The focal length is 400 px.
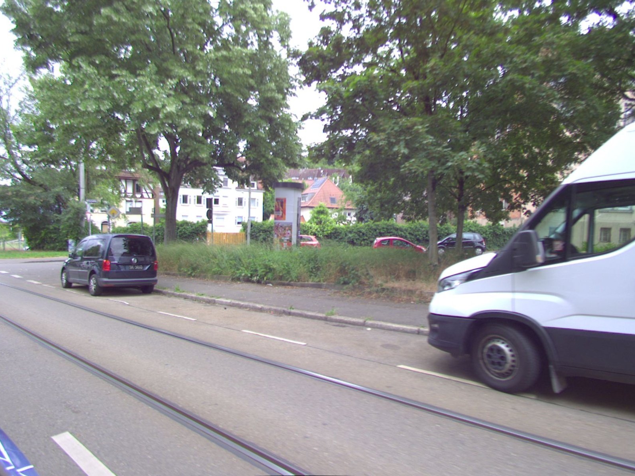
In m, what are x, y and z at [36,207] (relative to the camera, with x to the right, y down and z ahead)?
(-23.99, -2.57, 33.17)

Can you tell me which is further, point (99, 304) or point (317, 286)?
point (317, 286)

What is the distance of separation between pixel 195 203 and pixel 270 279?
53366 mm

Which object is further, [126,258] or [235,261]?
[235,261]

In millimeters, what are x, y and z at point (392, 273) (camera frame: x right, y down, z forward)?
(1989, 912, 10558)

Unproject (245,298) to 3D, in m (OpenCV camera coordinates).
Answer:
(-1.93, 1.57, 10.58)

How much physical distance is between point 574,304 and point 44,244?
43158 millimetres

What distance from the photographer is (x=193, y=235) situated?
3262cm

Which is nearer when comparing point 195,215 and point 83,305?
point 83,305

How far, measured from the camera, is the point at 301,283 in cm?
1149

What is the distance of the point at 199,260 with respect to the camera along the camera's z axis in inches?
585

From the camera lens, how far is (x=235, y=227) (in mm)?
64723

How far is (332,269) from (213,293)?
357cm

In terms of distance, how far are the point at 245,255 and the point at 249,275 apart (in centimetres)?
122

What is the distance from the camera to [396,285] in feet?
31.6

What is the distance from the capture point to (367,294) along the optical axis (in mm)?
9803

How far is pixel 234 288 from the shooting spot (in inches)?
480

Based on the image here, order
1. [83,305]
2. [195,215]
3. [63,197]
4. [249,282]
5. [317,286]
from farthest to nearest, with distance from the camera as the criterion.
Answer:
[195,215] → [63,197] → [249,282] → [317,286] → [83,305]

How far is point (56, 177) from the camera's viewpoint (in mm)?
34926

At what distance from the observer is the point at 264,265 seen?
1269 cm

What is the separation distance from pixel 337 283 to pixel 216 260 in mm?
6278

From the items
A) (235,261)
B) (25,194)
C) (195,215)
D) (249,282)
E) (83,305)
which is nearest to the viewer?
(83,305)

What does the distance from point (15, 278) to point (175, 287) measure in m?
10.1
